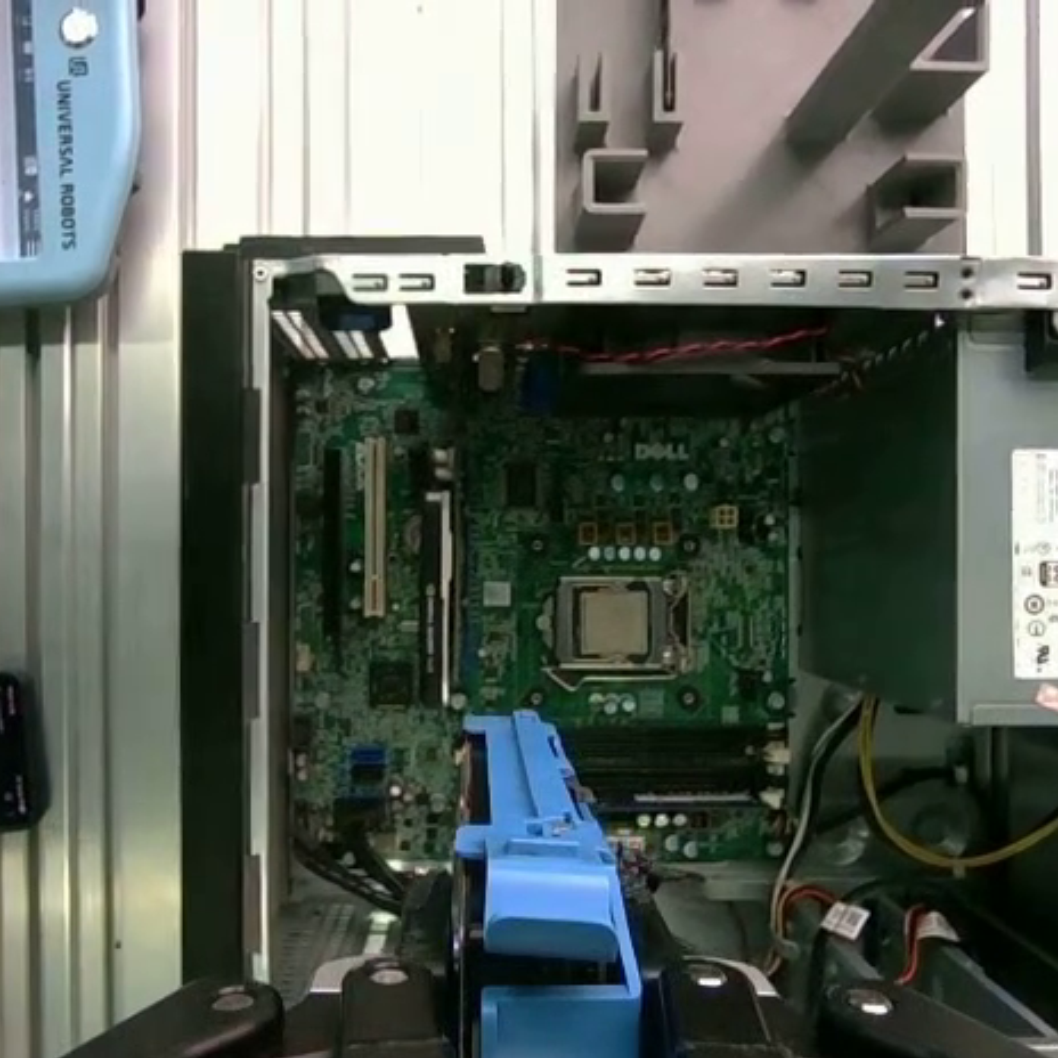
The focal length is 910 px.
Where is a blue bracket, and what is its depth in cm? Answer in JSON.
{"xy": [552, 1038], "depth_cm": 11.7}
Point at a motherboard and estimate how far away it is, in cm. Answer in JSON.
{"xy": [582, 568], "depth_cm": 44.1}
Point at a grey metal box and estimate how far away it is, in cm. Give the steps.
Position in the image: (913, 603)
Edges: (995, 318), (995, 723)
Size in the image = 723 - 318 = 405 px
True size ≈ 13.7 cm
Depth = focal length · true size / size in the image = 910 · 13.7 / 405 = 30.8 cm
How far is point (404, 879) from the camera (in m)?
0.38
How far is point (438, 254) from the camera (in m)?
0.31
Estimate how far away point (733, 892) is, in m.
0.45
